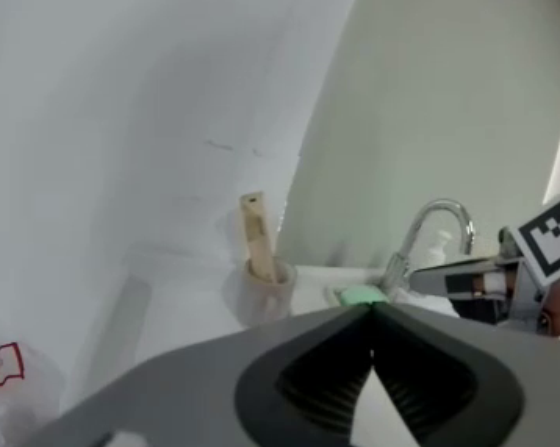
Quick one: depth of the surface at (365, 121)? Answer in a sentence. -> The distance between the lens and the surface at (365, 121) is 535 mm.
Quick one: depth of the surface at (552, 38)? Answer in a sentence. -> The distance between the lens and the surface at (552, 38) is 444 mm.
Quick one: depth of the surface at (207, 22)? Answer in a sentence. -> The distance between the lens and the surface at (207, 22) is 306 mm.
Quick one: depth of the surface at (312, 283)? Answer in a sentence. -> The distance between the lens and the surface at (312, 283) is 464 mm.
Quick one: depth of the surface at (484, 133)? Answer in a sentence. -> The distance between the lens and the surface at (484, 133) is 596 mm.
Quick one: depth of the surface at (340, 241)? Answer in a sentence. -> The distance between the lens and the surface at (340, 241) is 645 mm.
